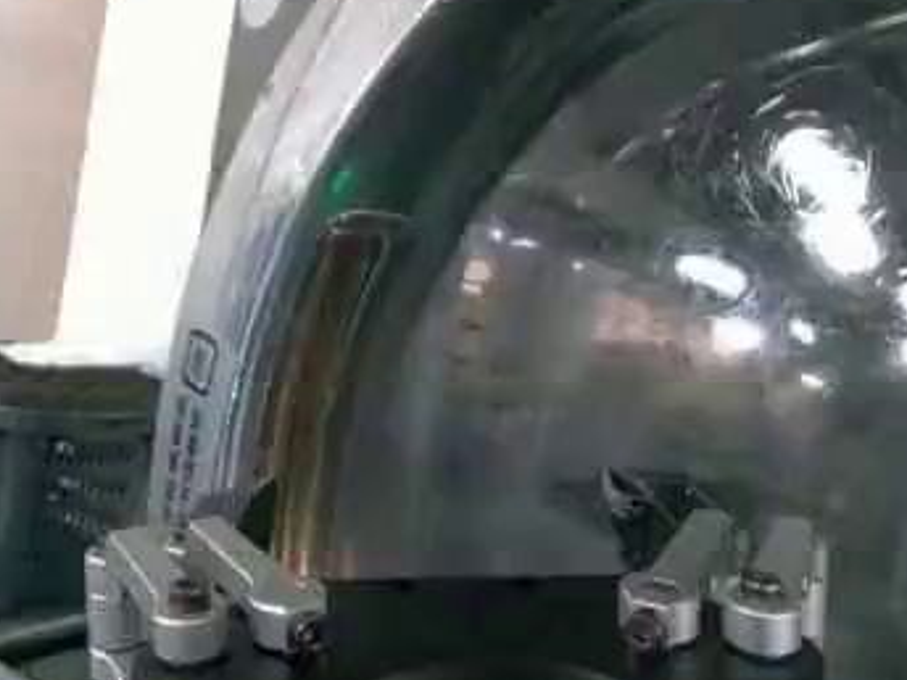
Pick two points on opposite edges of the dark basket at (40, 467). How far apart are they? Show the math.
Physical size ≈ 41.9 cm
Edges: (19, 610), (42, 376)
Size in pixels = √((42 − 19)² + (610 − 376)²) = 235 px
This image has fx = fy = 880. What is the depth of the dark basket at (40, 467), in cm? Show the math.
Depth = focal length × physical size / size in pixels = 880 × 41.9 / 235 = 156.9 cm
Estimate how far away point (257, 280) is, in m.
0.309
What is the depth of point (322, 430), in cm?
33.2
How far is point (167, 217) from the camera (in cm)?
173.8
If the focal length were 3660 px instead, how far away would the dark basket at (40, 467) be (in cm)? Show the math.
Depth = focal length × physical size / size in pixels = 3660 × 41.9 / 235 = 652.6 cm
